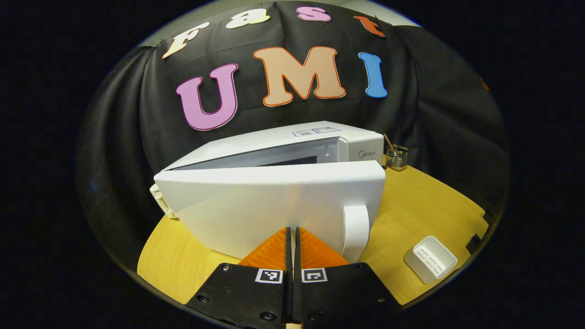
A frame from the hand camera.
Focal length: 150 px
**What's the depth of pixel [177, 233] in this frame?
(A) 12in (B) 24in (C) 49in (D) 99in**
A

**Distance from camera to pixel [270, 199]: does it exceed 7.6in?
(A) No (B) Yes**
A

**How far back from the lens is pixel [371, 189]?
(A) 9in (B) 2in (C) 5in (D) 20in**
C

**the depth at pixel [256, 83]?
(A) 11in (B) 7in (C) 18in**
C

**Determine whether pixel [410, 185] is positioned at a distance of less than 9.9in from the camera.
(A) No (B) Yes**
A

